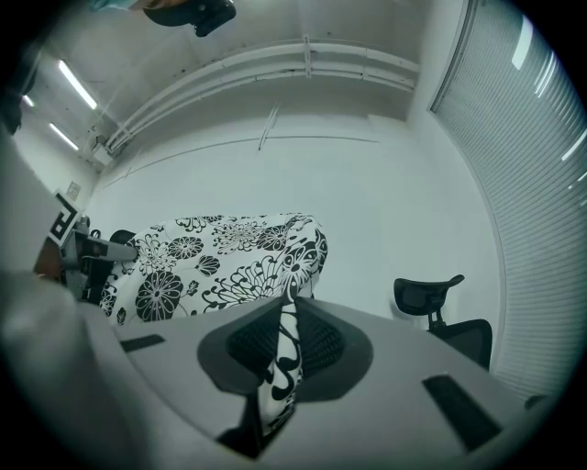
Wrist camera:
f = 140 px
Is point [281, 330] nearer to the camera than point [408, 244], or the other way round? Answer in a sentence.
I'd say point [281, 330].
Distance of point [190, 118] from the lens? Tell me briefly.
47.1 centimetres from the camera.
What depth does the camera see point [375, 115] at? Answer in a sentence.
Point [375, 115] sits about 41.0 centimetres away.
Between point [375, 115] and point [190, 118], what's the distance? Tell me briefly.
approx 84.1 centimetres
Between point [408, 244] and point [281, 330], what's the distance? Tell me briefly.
~25.9 centimetres
